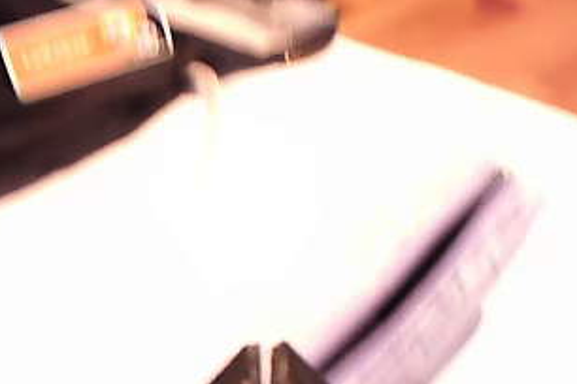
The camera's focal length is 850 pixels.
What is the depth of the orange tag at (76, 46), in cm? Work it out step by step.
Actual span ≈ 10.0 cm
Edge pixels: (5, 67), (165, 21)
Span in pixels = √((165 − 5)² + (67 − 21)²) = 166 px
Distance = focal length × actual span ÷ span in pixels = 850 × 10.0 ÷ 166 = 51.2 cm
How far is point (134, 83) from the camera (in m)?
0.469
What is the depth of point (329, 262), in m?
0.408
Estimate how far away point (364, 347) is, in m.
0.352
